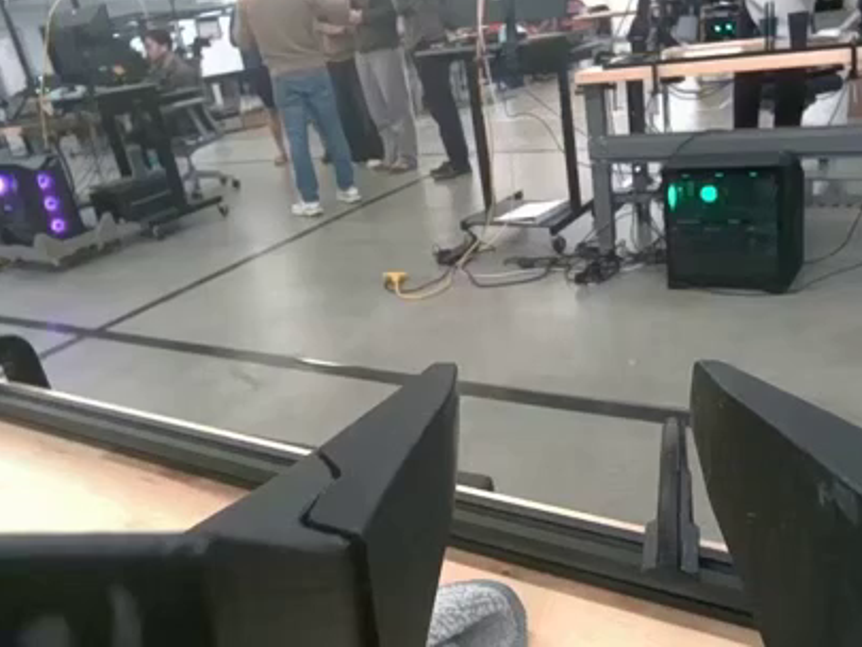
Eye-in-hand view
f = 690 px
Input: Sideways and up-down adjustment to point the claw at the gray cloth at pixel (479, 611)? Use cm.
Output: It needs 2.3 centimeters to the left and 17.2 centimeters down.
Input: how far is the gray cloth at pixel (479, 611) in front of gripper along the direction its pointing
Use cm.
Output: 11.6 centimeters or so.
